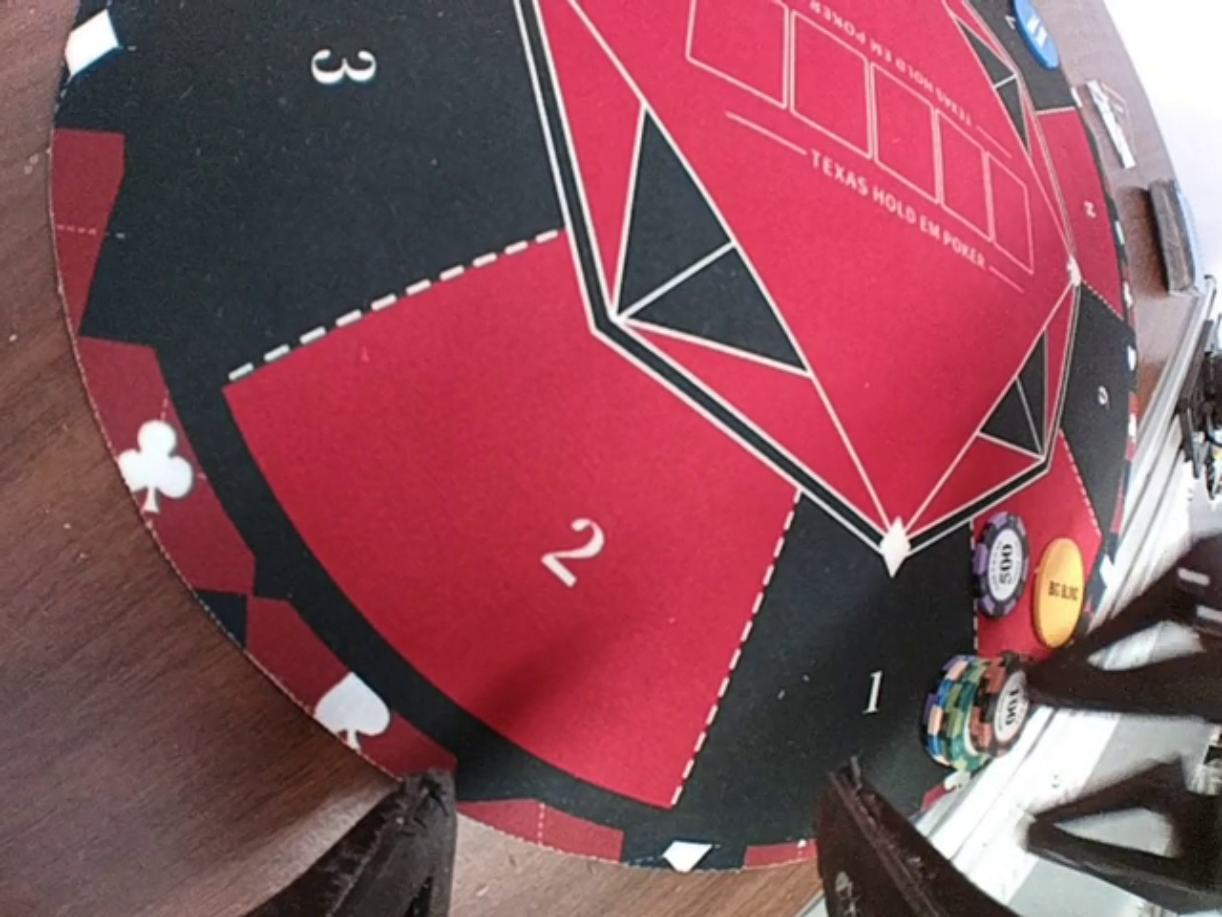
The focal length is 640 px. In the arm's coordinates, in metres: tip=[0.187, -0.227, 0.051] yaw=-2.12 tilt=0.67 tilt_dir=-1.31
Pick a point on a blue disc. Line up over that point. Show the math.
Blue disc: pixel (1037, 37)
Where the gripper would land: (543, 727)
Gap right in the picture ≈ 0.284 m
Gap up in the picture ≈ 0.313 m
Picture right, in the arm's axes = (cos(yaw), sin(yaw)) = (cos(-2.12), sin(-2.12)) = (-0.522, -0.853)
Picture up, in the arm's axes = (-sin(yaw), cos(yaw)) = (0.853, -0.522)
Move = gap right × picture right + gap up × picture up = 0.284 × (-0.522, -0.853) + 0.313 × (0.853, -0.522) = (0.119, -0.406) m
New position = tip + move = (0.187, -0.227) + (0.119, -0.406) = (0.306, -0.633) m
Length of the move = √(0.119² + (-0.406)²) = 0.423 m
Lined up to begin with (within 0.02 m)? 0.423 ≥ 0.02, so no
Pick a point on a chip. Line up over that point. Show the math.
Chip: pixel (1003, 549)
Where the gripper would land: (543, 727)
Gap right in the picture ≈ 0.177 m
Gap up in the picture ≈ 0.029 m
Picture right, in the arm's axes = (cos(yaw), sin(yaw)) = (cos(-2.12), sin(-2.12)) = (-0.522, -0.853)
Picture up, in the arm's axes = (-sin(yaw), cos(yaw)) = (0.853, -0.522)
Move = gap right × picture right + gap up × picture up = 0.177 × (-0.522, -0.853) + 0.029 × (0.853, -0.522) = (-0.068, -0.166) m
New position = tip + move = (0.187, -0.227) + (-0.068, -0.166) = (0.119, -0.393) m
Length of the move = √((-0.068)² + (-0.166)²) = 0.179 m
Lined up to begin with (within 0.02 m)? 0.179 ≥ 0.02, so no
